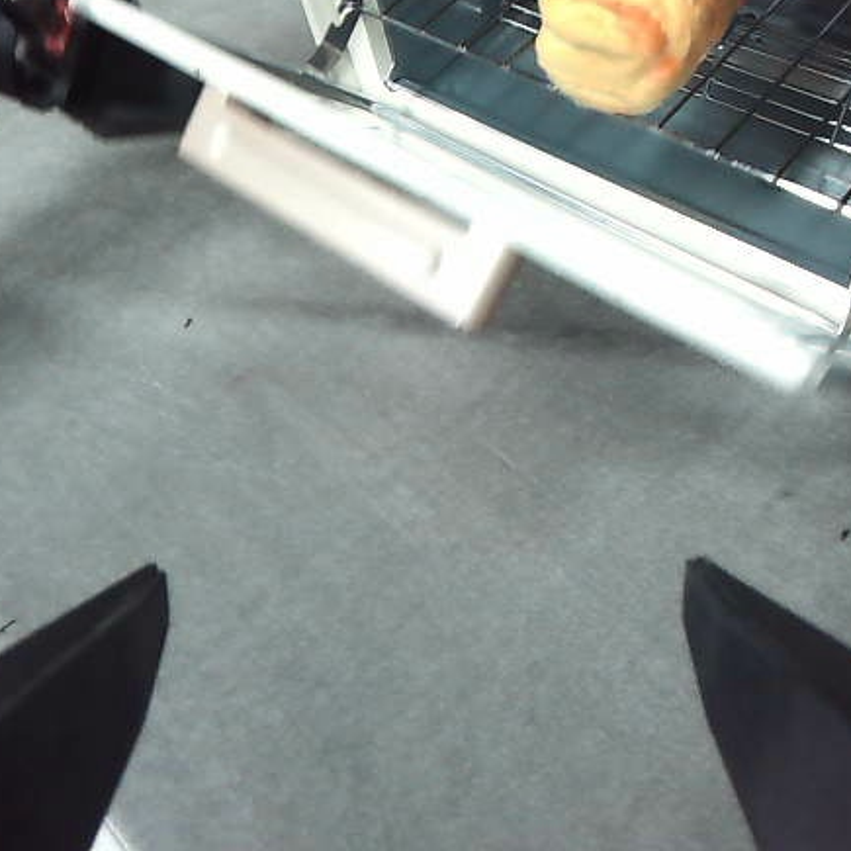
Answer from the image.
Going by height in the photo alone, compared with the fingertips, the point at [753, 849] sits lower.
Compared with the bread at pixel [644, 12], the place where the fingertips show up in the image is lower.
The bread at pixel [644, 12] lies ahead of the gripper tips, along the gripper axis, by 0.23 metres.
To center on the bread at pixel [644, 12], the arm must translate right.
